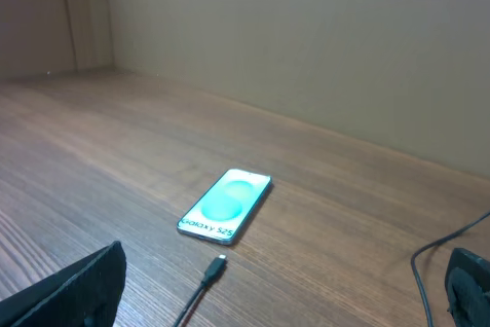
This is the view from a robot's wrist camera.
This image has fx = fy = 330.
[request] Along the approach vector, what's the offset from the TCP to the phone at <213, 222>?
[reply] about 23.4 cm
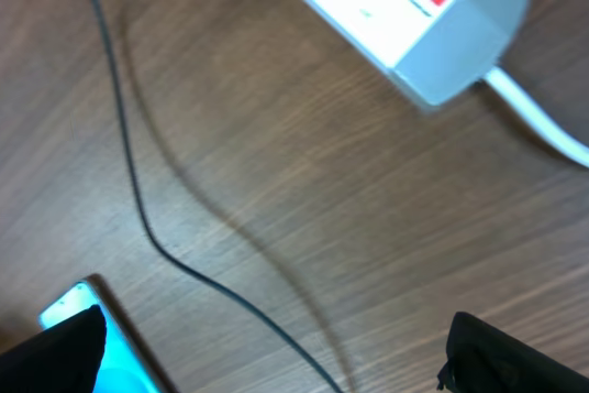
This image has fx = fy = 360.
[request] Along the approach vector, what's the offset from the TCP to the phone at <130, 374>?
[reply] about 11.5 cm
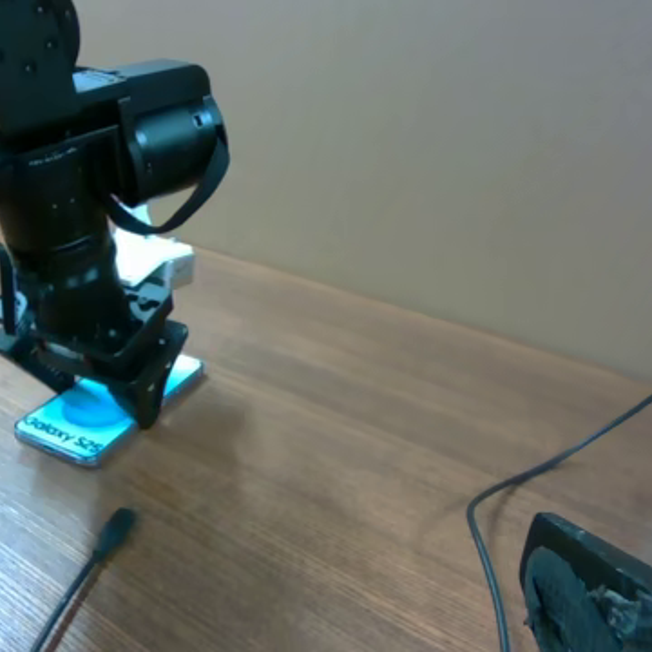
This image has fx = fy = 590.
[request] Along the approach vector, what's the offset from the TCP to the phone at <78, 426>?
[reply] about 25.0 cm
